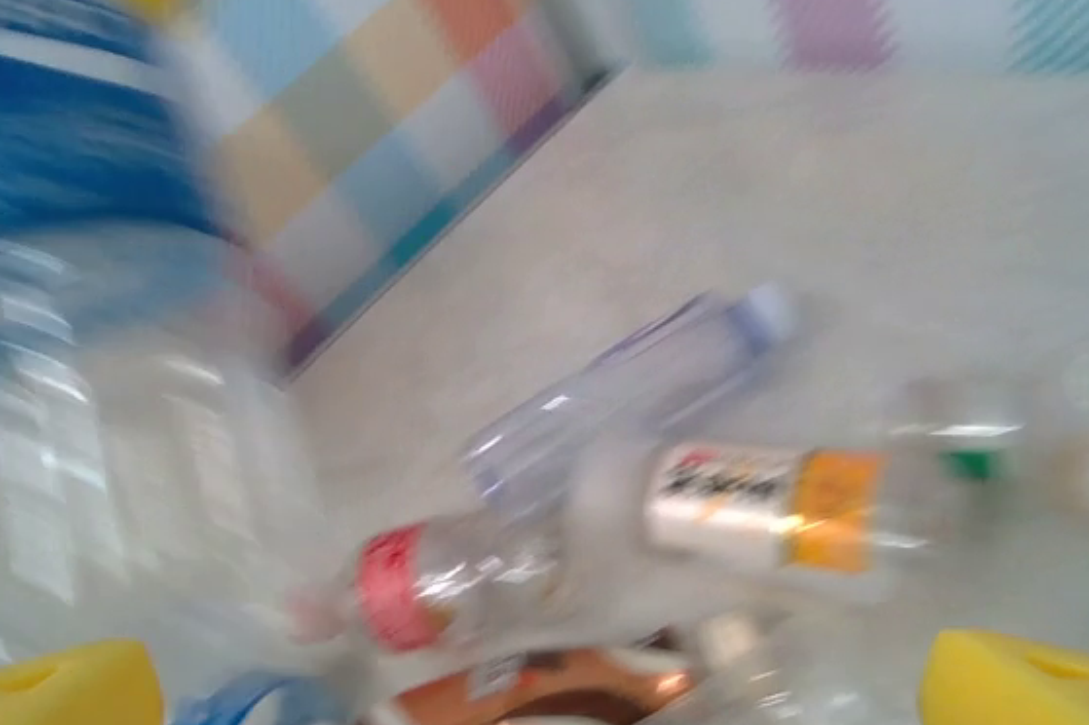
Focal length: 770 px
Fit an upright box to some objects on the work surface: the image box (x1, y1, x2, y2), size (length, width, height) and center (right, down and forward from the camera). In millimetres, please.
1. orange white labelled bottle: [563, 435, 964, 604], [165, 56, 58], [79, 67, 321] mm
2. orange white labelled bottle: [290, 513, 565, 653], [165, 54, 63], [-65, 118, 370] mm

